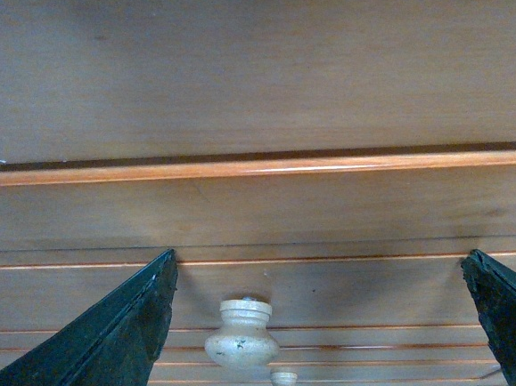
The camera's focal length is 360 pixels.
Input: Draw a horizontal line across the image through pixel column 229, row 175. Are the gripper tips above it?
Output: No.
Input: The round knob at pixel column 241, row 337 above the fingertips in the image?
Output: No.
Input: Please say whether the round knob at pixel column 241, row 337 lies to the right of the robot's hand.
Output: No.
